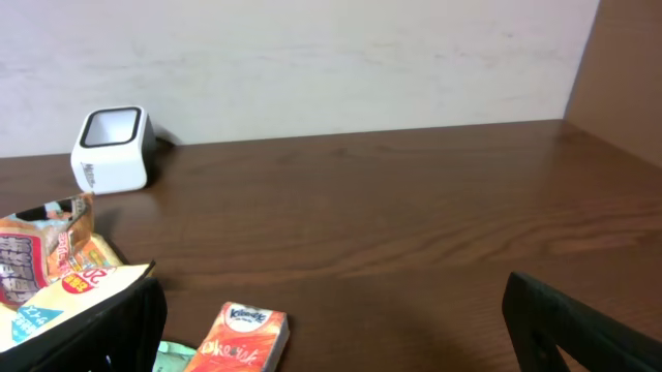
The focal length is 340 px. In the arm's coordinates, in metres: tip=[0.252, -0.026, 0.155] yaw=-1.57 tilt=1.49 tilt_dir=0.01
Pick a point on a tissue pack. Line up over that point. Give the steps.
Tissue pack: pixel (243, 336)
Spot straight below the gripper: below the image
Error right in the image ≈ -0.066 m
Error up in the image ≈ 0.087 m
Image right, in the arm's axes = (cos(yaw), sin(yaw)) = (cos(-1.57), sin(-1.57)) = (0.001, -1.000)
Image up, in the arm's axes = (-sin(yaw), cos(yaw)) = (1.000, 0.001)
Move = error right × image right + error up × image up = -0.066 × (0.001, -1.000) + 0.087 × (1.000, 0.001) = (0.087, 0.066) m
New position = tip + move = (0.252, -0.026) + (0.087, 0.066) = (0.339, 0.040) m
Distance to move = √(0.087² + 0.066²) = 0.109 m
Lined up before the move (within 0.02 m)? 0.109 ≥ 0.02, so no
